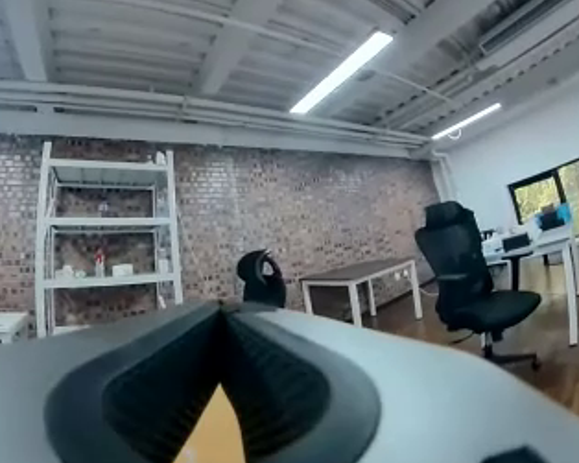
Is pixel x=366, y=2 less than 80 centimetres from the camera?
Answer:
no
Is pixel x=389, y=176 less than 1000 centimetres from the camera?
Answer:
yes
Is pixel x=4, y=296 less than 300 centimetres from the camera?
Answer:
yes
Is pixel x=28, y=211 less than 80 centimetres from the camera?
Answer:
no
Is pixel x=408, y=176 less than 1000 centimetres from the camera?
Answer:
yes
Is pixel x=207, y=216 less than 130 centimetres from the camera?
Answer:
no
